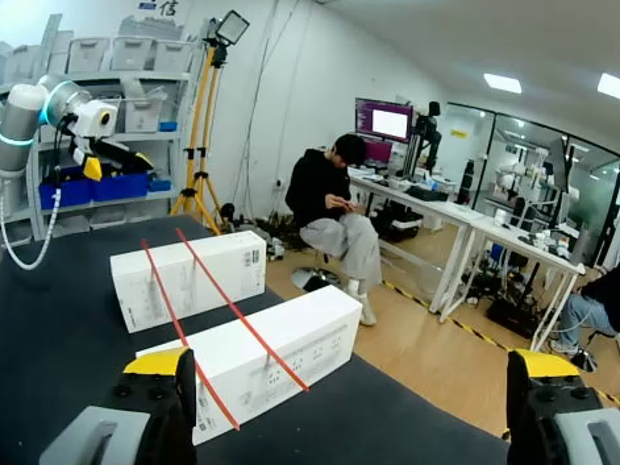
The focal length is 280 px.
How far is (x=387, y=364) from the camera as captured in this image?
4.404 ft

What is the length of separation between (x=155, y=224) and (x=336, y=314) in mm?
661

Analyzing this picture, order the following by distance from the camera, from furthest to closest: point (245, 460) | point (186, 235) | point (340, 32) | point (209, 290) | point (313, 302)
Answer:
point (340, 32) → point (186, 235) → point (209, 290) → point (313, 302) → point (245, 460)

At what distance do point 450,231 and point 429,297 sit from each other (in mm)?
2274

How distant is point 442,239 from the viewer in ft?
11.493

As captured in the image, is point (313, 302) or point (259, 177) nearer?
point (313, 302)

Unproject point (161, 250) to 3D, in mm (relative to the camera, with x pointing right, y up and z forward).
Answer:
(-244, -29, 406)

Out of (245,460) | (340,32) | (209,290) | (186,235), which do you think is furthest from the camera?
(340,32)

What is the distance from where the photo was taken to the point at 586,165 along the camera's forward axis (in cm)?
315.3

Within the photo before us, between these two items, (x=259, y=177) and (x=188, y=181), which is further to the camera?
(x=259, y=177)

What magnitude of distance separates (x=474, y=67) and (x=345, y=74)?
7.116 feet

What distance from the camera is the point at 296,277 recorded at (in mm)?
2140

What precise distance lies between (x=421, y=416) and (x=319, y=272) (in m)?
1.824

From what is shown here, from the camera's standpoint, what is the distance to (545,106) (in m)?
3.260

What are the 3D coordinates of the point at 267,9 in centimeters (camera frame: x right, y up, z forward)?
(-53.0, 223.2, 212.9)

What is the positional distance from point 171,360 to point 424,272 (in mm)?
2613

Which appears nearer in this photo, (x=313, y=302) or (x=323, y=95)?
(x=313, y=302)

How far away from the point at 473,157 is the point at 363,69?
3.212 meters

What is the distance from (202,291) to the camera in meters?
0.438

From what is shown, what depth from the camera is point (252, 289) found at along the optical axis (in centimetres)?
51.3

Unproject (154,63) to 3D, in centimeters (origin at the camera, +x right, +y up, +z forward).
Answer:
(-114.6, 115.8, 146.5)

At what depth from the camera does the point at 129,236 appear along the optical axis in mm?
650

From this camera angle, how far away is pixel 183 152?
2182 millimetres
